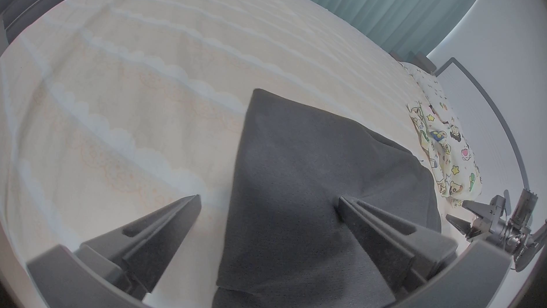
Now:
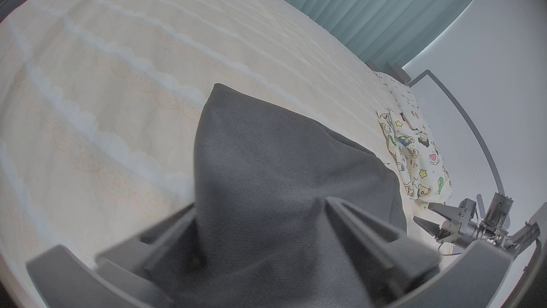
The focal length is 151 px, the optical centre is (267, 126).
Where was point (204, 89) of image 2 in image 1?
[241, 95]
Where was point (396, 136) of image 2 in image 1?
[428, 131]
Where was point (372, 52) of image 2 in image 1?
[395, 41]
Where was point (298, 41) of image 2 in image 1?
[323, 36]
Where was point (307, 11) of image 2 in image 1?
[325, 4]
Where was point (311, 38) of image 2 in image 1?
[335, 32]
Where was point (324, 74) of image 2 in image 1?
[354, 69]
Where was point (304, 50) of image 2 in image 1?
[331, 45]
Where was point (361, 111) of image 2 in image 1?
[393, 106]
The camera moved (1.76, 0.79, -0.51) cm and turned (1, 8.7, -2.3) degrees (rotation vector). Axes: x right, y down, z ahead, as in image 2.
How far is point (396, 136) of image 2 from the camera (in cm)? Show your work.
Same point in image 1: (428, 131)
Lens distortion: too large to triangulate
Depth ≈ 35.4 cm
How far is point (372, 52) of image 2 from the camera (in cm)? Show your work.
Same point in image 1: (395, 41)
Lens distortion: too large to triangulate
Depth ≈ 133.0 cm
